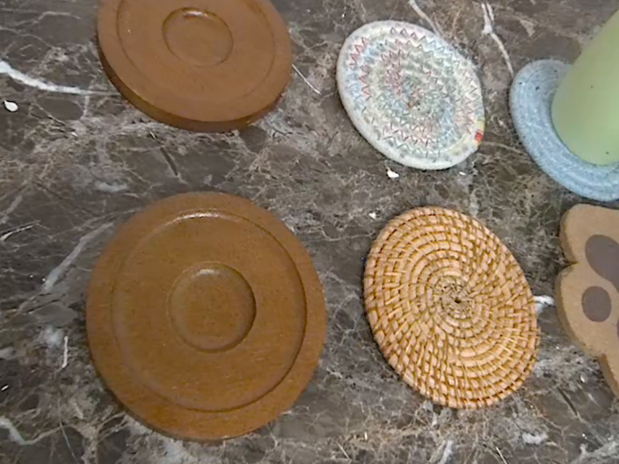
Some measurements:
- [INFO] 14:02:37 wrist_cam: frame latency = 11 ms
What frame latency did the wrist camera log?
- 11 ms
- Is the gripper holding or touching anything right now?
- No gripper fingers can be made out in the photo, and nothing appears to be held.
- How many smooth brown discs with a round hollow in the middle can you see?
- There are two of them.
- The rattan round at (449,306) is how far from the camera? (in inches)
- Depth: 12.8 in.
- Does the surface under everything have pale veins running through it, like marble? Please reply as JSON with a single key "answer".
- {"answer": "yes"}
